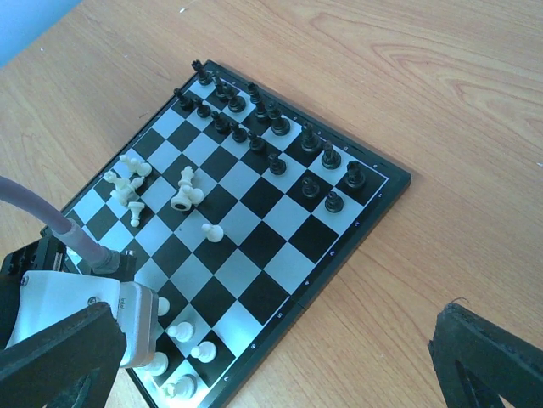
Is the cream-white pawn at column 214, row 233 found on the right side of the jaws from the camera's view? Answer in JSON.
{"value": false}

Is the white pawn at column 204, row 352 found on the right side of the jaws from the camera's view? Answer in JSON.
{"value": false}

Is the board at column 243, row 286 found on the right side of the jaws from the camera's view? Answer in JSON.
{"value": false}

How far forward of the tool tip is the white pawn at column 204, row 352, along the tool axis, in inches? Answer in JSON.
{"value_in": 4.5}

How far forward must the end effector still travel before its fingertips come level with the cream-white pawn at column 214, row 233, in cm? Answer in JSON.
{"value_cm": 18.4}

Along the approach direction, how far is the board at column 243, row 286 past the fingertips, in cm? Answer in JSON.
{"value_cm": 15.1}

